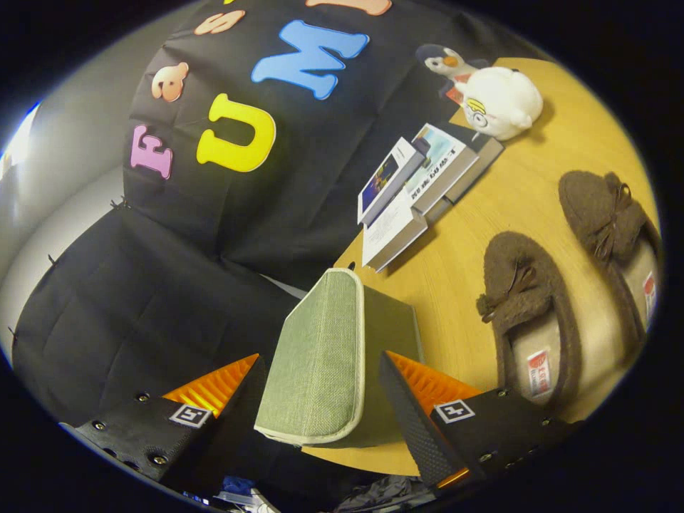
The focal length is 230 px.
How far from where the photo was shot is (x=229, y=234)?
1002mm

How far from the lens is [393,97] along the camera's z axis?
559 mm

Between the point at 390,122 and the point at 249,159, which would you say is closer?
the point at 390,122

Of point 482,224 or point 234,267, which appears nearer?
point 482,224

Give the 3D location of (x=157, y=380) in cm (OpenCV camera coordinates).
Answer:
(-65.6, 51.1, 52.5)

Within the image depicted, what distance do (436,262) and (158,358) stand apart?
0.967 m

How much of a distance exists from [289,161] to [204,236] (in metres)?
0.629

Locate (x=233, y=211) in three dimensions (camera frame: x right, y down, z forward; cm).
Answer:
(-46.4, -22.6, 91.6)

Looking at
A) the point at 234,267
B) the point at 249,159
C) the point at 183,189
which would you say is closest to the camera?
the point at 249,159

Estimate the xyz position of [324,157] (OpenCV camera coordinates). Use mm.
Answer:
(-53, -392, 736)

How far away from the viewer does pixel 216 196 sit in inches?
34.00

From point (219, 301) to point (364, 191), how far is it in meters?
0.783

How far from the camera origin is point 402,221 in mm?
433

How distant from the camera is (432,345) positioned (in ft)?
1.028

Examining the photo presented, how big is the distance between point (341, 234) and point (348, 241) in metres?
0.047

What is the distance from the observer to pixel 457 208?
392 mm

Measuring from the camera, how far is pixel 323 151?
72.2cm

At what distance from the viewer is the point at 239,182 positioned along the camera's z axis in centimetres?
81.5

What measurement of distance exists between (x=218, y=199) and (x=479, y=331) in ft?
3.343

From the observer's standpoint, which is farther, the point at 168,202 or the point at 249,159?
the point at 168,202

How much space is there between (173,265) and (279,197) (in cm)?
61.5

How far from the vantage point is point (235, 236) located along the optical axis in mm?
1009

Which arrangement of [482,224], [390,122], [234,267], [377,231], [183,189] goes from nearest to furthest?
1. [482,224]
2. [377,231]
3. [390,122]
4. [183,189]
5. [234,267]
